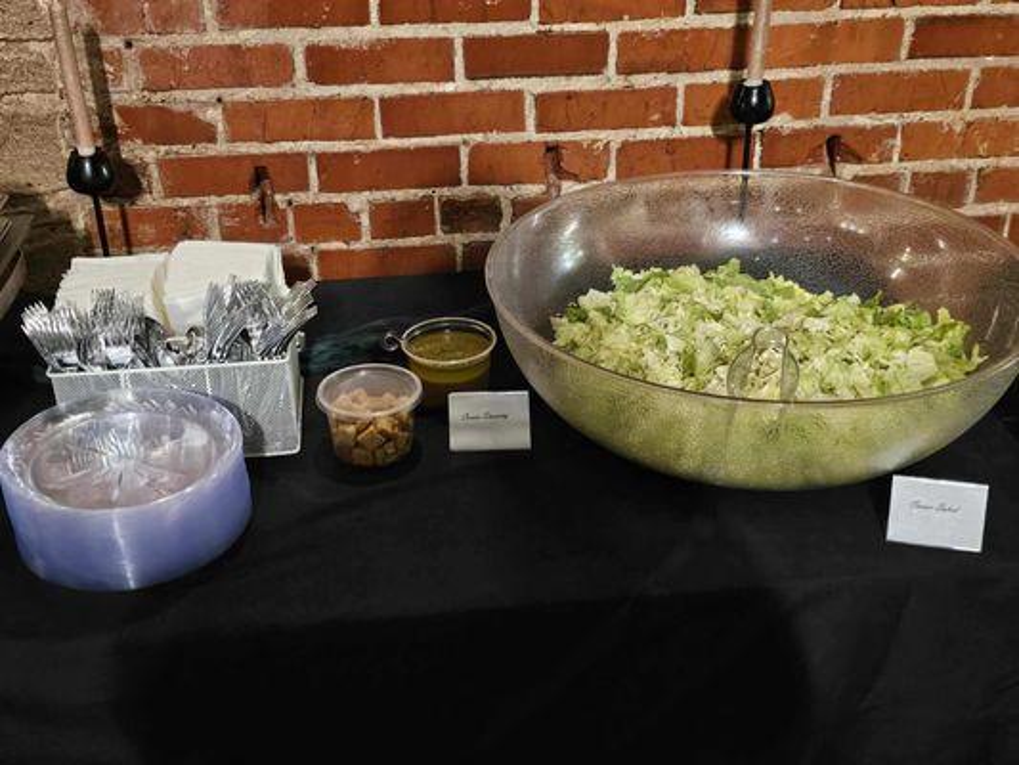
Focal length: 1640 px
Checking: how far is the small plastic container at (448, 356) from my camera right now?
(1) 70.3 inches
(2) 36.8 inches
1
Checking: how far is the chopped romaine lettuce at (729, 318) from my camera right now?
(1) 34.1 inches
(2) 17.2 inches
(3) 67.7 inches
3
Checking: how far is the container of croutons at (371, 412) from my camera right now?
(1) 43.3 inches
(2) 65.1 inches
2
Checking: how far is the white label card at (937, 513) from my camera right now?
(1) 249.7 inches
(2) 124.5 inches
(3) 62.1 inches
3
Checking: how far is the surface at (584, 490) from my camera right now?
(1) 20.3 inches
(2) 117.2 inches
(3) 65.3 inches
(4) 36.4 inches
3
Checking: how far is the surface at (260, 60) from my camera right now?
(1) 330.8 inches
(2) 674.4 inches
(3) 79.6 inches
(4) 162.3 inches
3
